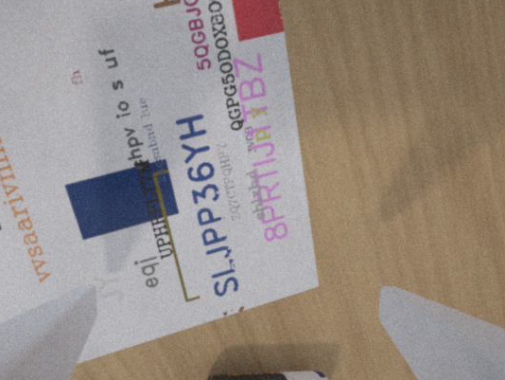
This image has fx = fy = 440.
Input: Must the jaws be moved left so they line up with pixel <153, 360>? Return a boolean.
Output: true
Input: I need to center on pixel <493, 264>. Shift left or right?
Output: Hmm, right.
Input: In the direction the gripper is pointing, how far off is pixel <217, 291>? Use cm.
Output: Approx. 2.7 centimeters.
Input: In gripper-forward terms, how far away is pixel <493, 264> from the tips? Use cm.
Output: 5.9 centimeters along the approach axis.
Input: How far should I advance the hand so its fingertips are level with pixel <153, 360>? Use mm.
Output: Around 25 millimeters to go.
